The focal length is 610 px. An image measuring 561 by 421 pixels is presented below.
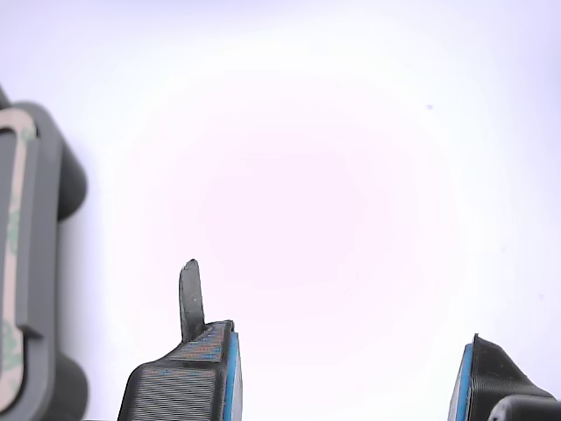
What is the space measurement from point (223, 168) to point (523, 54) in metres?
0.207

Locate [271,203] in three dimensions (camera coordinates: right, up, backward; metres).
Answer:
(-0.010, 0.011, -0.315)

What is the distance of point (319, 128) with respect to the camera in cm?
33.3

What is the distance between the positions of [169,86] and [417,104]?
14.8cm

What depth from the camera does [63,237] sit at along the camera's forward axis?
31.3 centimetres

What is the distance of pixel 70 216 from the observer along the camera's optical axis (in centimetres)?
31.8

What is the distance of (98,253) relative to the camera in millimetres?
307

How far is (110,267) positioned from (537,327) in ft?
0.730

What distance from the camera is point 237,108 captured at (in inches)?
13.46

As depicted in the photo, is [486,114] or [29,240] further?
[486,114]

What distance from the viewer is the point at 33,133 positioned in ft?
0.886

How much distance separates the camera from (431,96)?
0.340 metres

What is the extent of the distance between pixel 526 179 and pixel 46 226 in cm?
25.1

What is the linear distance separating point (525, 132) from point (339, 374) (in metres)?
0.176

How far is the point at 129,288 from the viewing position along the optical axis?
29.8 centimetres

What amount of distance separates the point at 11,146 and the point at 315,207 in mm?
163

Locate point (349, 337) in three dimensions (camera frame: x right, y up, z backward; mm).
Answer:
(28, -53, -282)

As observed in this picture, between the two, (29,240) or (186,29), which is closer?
(29,240)

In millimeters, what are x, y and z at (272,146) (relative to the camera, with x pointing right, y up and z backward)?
(-10, 42, -329)

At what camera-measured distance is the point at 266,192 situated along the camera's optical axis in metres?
0.318

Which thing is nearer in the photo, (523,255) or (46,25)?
(523,255)
